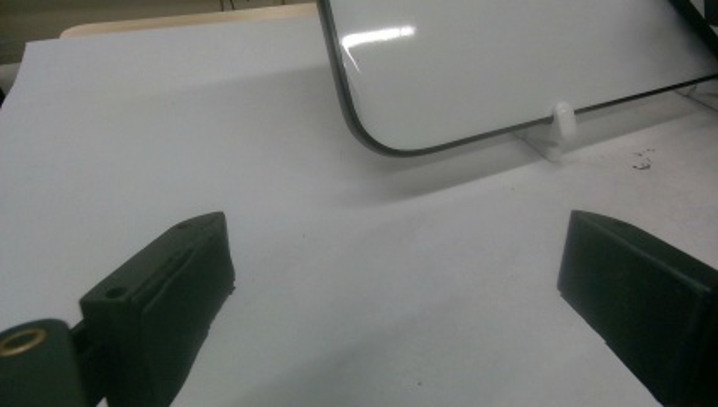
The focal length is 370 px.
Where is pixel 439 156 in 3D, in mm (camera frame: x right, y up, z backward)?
(50, 29, -228)

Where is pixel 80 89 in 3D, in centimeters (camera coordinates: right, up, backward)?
(-20.1, 8.3, -26.3)

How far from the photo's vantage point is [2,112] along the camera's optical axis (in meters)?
0.240

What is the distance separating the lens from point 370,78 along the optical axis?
0.175 m

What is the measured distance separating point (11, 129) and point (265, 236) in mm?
188

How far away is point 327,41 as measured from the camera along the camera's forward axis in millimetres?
171

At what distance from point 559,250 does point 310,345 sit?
12.9 cm

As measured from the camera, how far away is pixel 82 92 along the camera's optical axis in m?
0.260

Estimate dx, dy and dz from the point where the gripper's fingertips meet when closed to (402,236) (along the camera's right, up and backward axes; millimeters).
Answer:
(12, -9, -71)

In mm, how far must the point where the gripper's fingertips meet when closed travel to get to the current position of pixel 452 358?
67

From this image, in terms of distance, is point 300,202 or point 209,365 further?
point 300,202

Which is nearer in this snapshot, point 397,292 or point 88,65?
point 397,292

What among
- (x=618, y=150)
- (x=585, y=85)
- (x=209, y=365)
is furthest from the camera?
(x=618, y=150)

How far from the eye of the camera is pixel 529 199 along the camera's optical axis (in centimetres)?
20.6

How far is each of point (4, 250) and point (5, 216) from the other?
24 mm

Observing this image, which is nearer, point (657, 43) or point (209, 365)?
point (209, 365)

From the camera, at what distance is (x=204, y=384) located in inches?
5.29

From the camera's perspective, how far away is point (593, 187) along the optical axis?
214 mm

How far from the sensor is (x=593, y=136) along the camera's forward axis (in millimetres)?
249

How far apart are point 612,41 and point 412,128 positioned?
0.491 feet

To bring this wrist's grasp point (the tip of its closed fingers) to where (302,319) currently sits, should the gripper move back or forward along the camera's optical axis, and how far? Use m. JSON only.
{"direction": "forward", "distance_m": 0.039}

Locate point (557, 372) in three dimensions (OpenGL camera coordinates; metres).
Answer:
(0.077, -0.066, -0.142)

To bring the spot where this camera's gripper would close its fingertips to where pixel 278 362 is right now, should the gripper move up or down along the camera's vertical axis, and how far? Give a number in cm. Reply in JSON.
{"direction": "down", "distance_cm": 5.3}

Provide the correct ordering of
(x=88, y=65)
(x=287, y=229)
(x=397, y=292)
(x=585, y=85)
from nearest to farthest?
(x=397, y=292)
(x=287, y=229)
(x=585, y=85)
(x=88, y=65)

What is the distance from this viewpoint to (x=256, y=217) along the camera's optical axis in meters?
0.190

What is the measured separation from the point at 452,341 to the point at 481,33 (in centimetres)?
15.5

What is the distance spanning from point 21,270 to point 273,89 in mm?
182
